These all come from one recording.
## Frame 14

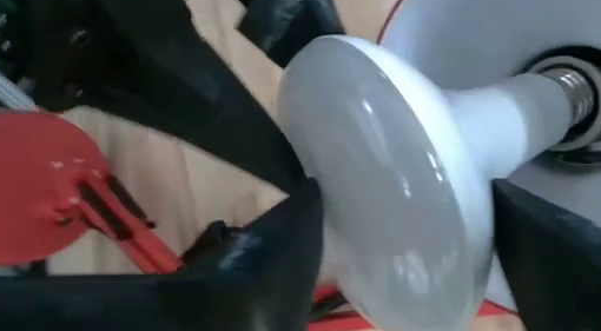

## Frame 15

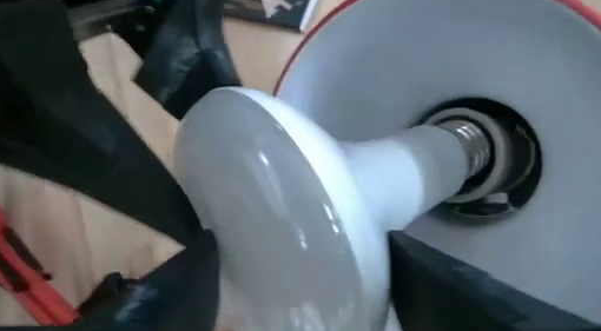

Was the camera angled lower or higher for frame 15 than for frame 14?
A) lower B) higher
B)
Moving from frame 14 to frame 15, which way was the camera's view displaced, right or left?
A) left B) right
B)
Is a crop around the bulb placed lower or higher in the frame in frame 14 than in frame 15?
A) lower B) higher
B)
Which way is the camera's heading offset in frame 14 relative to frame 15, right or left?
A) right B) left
B)
